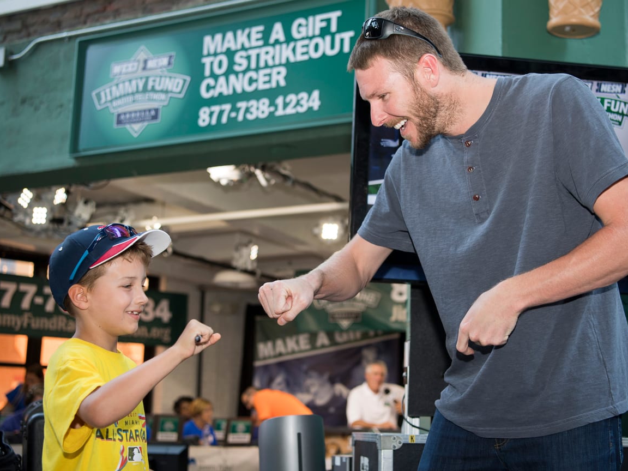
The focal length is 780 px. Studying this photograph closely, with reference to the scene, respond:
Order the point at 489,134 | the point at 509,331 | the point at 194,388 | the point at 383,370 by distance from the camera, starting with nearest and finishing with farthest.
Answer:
1. the point at 509,331
2. the point at 489,134
3. the point at 383,370
4. the point at 194,388

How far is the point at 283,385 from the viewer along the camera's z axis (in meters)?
14.5

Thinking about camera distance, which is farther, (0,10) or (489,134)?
(0,10)

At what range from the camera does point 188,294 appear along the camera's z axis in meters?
13.6

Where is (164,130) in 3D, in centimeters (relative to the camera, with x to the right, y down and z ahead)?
(-95, -67, 495)

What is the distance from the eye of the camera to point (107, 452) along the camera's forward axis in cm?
183

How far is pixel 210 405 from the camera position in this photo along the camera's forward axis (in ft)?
29.8

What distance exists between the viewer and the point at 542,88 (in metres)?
1.53

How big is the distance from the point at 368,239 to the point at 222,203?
7.41 meters

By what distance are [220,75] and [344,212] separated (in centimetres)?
497

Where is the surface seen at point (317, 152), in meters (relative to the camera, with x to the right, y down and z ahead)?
(0.02, -0.51, 4.76)

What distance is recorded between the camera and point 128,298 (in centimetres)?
196

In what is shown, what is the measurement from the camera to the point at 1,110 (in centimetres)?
569

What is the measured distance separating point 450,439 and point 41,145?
4.55 metres

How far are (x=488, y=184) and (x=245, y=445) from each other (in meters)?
6.71

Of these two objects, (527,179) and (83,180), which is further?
(83,180)

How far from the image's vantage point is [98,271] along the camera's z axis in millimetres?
1959

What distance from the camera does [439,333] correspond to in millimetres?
2643

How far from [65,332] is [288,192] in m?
3.77

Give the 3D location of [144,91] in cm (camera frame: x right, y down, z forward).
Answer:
(-111, -95, 509)

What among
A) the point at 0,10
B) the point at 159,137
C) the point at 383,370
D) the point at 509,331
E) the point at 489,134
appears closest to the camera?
the point at 509,331

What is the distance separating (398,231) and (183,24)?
350 centimetres

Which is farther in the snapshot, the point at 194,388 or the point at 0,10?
the point at 194,388
